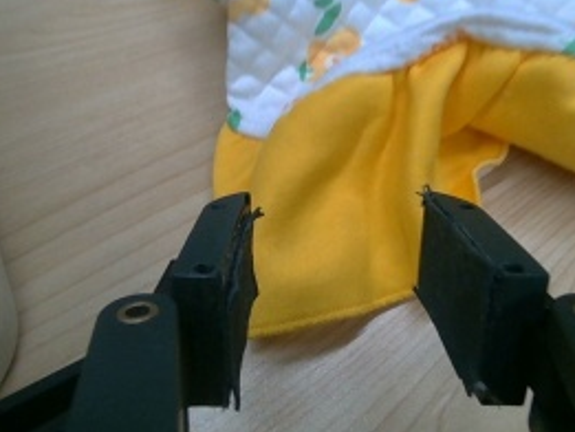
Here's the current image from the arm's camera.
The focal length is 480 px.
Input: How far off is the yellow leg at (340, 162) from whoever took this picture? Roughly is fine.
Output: ~15 centimeters
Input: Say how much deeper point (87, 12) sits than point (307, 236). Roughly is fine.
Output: ~8 centimeters
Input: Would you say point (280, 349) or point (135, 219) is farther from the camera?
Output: Point (135, 219)
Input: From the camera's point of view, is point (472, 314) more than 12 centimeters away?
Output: No
